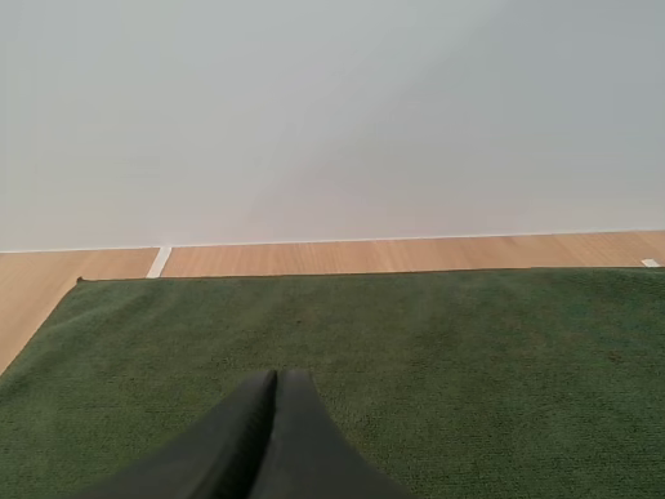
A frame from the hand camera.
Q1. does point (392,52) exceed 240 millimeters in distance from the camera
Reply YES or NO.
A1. YES.

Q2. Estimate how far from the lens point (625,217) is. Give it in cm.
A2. 49.5 centimeters or so.

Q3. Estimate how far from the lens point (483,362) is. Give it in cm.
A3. That's 32.5 centimeters.

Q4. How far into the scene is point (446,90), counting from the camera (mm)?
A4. 431 millimeters from the camera.

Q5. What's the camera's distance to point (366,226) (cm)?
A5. Close to 49.1 centimeters.

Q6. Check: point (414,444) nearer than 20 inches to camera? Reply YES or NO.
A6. YES.

